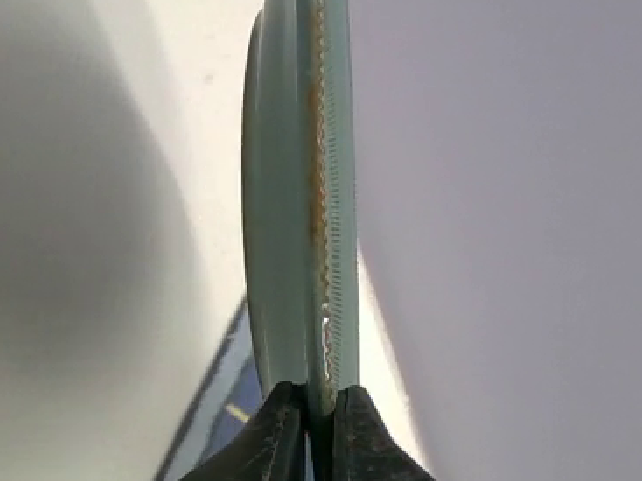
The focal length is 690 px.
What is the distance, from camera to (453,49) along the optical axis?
542 millimetres

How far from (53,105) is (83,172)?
0.03 m

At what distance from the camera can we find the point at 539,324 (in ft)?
2.13

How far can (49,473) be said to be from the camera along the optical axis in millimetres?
249

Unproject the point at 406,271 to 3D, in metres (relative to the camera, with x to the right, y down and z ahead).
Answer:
(0.083, 0.031, 0.655)

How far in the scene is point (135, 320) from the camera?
0.31 meters

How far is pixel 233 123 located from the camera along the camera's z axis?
44.0 centimetres

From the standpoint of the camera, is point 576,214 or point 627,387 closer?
point 576,214

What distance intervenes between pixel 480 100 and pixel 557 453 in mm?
410

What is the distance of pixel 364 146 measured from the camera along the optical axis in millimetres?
600

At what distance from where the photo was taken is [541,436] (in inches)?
28.35

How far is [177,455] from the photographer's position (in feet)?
1.05

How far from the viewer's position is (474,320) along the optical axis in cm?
66.5

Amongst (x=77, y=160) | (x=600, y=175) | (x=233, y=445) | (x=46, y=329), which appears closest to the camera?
(x=233, y=445)

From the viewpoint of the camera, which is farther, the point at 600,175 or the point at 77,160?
the point at 600,175

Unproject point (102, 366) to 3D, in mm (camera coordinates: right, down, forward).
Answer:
(-91, 53, 286)

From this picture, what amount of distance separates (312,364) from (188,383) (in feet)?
0.72

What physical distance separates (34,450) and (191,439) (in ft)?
0.32

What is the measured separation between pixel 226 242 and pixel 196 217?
0.03 m

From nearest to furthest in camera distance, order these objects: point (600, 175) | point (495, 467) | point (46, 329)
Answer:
point (46, 329)
point (600, 175)
point (495, 467)

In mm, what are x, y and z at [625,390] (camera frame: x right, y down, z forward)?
(307, 151, 662)

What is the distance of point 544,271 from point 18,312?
48.3 centimetres

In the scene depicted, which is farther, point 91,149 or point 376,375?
point 376,375
